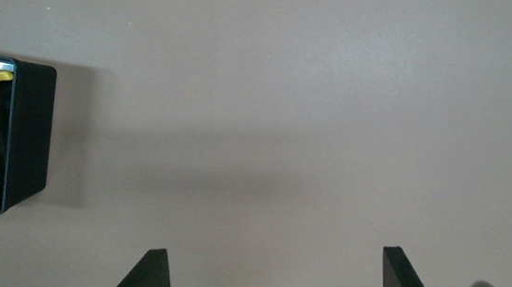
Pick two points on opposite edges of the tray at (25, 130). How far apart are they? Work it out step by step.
True size ≈ 22.1 cm
Opposite edges: (27, 62), (27, 198)
Size in pixels = 198 − 62 = 136 px
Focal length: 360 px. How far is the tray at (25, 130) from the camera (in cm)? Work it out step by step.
Distance from the camera = focal length × true size ÷ size in pixels = 360 × 22.1 ÷ 136 = 58.5 cm
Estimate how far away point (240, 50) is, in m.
0.61
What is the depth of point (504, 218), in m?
0.63
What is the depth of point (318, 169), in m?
0.63
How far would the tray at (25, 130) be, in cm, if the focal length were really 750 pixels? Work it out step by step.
Distance from the camera = focal length × true size ÷ size in pixels = 750 × 22.1 ÷ 136 = 121.9 cm
